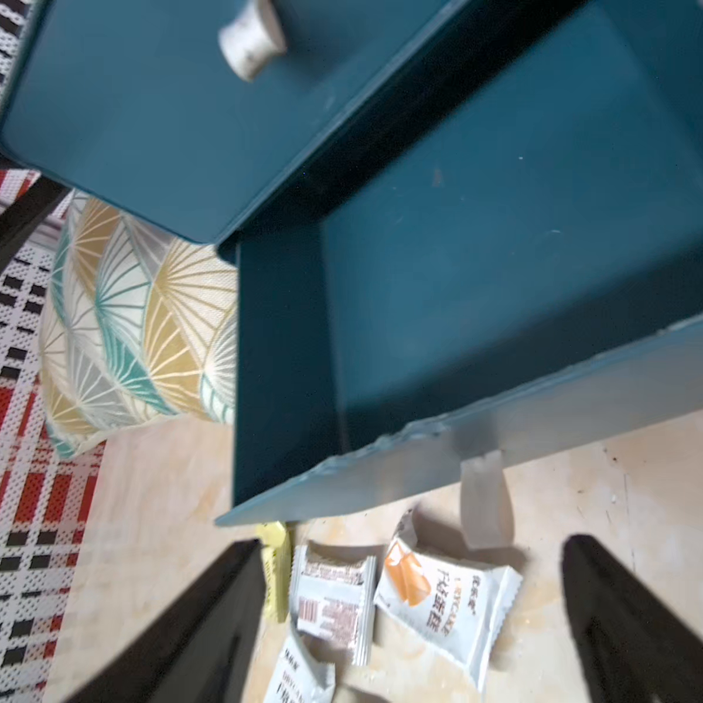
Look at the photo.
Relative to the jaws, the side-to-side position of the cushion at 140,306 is 0.20 metres left.
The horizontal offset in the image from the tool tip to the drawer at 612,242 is 0.07 metres right.
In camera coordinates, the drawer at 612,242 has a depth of 0.15 metres.
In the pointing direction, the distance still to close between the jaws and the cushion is 0.20 metres.
